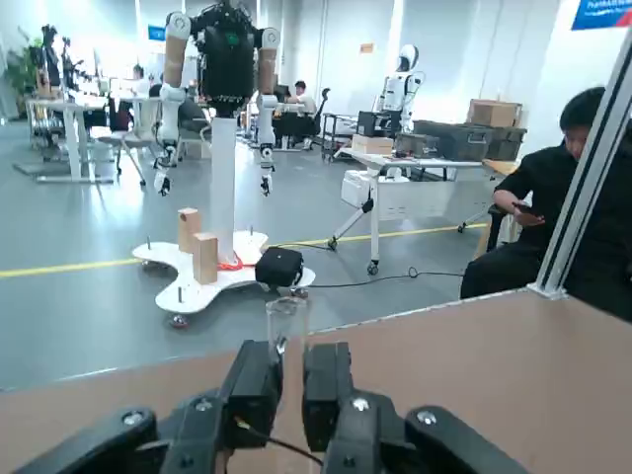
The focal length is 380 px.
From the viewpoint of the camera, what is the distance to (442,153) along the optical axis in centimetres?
261.4

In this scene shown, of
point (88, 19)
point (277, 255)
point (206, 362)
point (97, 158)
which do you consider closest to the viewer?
point (206, 362)

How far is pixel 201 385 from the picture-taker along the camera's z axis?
462mm

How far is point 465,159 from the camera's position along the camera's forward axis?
2.586m

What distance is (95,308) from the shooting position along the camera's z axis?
1.862 metres

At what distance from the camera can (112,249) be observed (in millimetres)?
2480

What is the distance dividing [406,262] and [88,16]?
5.766 meters

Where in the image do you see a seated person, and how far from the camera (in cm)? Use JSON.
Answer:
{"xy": [548, 211], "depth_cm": 156.7}

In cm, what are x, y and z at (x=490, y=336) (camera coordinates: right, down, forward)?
(28.4, 15.8, 63.1)

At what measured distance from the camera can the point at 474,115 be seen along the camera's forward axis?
3034mm

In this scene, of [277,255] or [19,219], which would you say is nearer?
[277,255]

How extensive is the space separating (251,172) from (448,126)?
2.933 m

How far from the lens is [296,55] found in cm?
683.6

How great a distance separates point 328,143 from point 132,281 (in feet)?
16.921

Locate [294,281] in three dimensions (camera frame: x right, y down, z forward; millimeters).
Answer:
(-129, 218, 2038)

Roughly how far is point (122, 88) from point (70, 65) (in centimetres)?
72.9

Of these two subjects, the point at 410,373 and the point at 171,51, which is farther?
the point at 171,51

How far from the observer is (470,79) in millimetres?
4764
